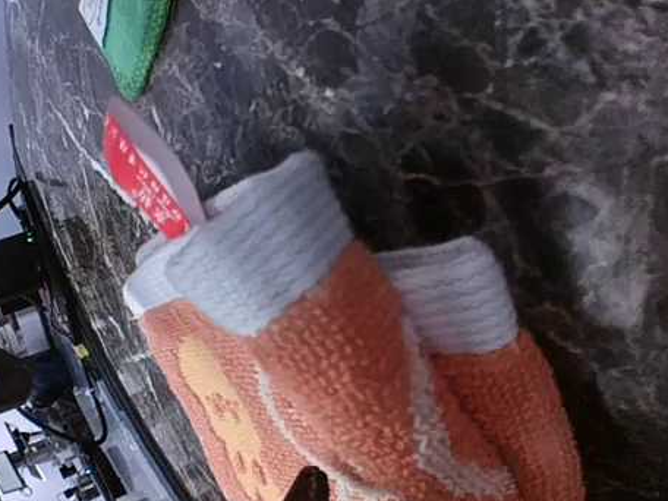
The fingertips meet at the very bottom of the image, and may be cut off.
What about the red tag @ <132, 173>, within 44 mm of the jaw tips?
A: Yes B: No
B: No
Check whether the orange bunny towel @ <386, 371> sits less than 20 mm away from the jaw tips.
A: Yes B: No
B: No
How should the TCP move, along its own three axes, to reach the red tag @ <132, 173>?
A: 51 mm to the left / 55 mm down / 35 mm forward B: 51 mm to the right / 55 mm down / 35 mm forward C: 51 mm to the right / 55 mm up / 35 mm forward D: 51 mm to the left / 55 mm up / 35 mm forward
D: 51 mm to the left / 55 mm up / 35 mm forward
